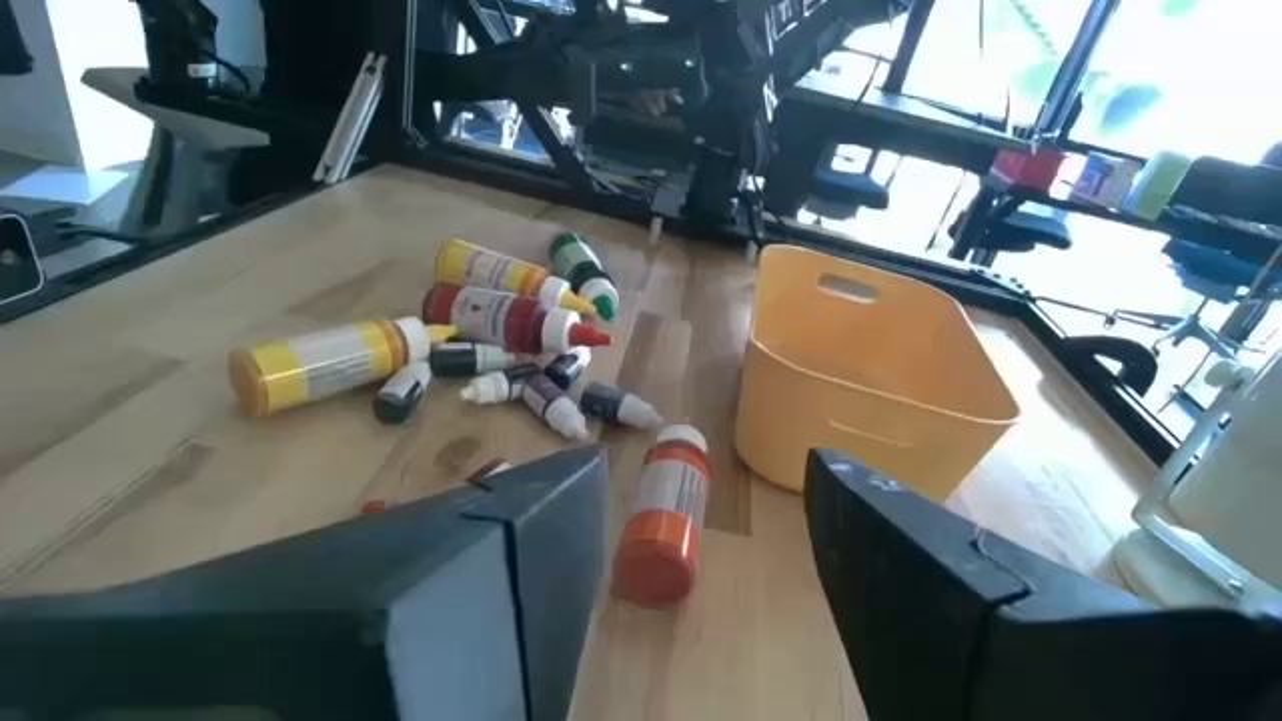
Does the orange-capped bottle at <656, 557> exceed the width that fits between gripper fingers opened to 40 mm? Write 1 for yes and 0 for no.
0
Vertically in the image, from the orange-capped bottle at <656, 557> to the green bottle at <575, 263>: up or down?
up
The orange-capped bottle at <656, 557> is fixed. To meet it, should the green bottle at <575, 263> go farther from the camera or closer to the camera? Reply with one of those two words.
closer
